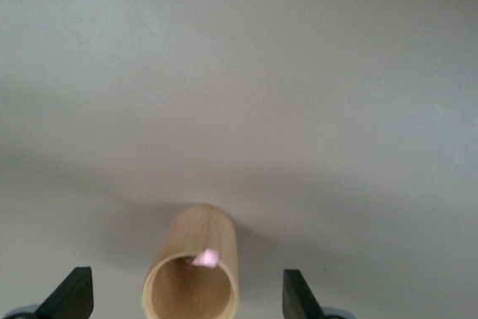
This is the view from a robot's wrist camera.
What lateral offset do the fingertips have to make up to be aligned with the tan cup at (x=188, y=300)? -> Left: 1.1 cm.
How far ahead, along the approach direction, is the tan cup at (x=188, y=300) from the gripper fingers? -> Around 14.1 cm.
